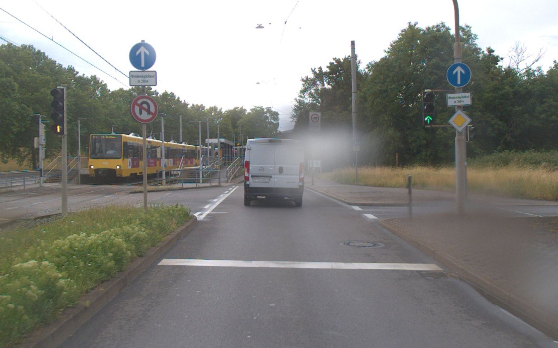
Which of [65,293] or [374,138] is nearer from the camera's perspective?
[65,293]

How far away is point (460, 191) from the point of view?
2607 cm

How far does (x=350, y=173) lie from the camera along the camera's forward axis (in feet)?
126

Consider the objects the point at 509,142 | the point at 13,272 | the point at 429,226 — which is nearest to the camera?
the point at 13,272

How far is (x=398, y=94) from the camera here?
47656 millimetres

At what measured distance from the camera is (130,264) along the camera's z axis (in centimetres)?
723

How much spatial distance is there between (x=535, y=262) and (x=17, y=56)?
77.7 metres

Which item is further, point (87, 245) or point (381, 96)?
point (381, 96)

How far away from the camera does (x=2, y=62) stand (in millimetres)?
63956

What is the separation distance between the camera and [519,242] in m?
10.0

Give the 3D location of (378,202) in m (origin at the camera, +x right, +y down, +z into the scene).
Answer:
(3.59, 0.98, 20.55)

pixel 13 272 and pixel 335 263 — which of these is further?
pixel 335 263

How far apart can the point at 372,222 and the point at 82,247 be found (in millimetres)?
8525

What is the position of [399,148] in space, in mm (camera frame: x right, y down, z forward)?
(10641, -2153, 49940)

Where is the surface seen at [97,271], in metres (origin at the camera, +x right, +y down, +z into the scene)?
(-2.01, 1.03, 6.33)

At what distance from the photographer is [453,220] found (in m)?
13.4

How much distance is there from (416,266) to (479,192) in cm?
1882

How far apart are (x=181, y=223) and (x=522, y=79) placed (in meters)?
41.4

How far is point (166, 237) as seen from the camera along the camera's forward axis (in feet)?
32.1

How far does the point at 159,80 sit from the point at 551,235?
8549mm

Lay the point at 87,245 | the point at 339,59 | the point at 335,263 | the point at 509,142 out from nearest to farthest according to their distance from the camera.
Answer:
1. the point at 87,245
2. the point at 335,263
3. the point at 509,142
4. the point at 339,59

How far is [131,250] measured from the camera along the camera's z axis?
294 inches

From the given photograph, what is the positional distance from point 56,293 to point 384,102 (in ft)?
148
